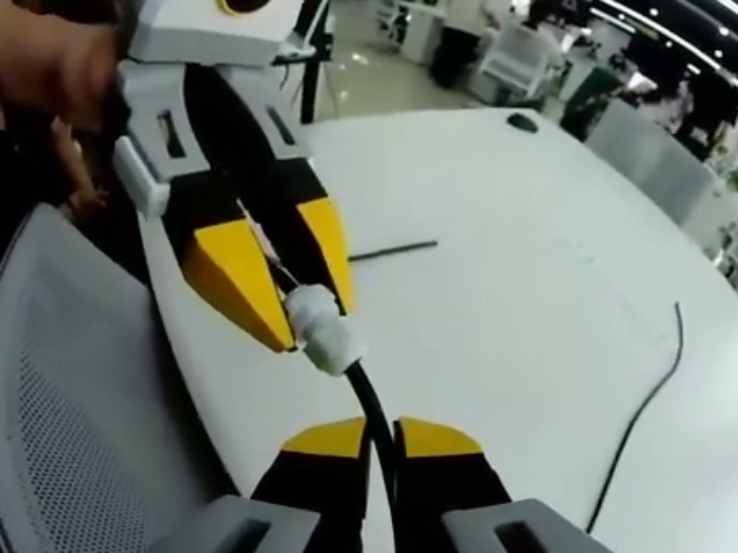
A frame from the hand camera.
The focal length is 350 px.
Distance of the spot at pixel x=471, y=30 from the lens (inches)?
About 101.2 in from the camera.
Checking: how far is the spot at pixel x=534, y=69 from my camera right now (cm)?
Maybe 218.6 cm.
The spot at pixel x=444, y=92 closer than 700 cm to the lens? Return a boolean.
true
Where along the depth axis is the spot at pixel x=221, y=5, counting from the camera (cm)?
I'd estimate 9.1 cm.
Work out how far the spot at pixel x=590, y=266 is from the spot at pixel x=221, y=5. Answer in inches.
It comes to 23.7 in.
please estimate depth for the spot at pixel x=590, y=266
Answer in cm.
It's roughly 50.0 cm from the lens.
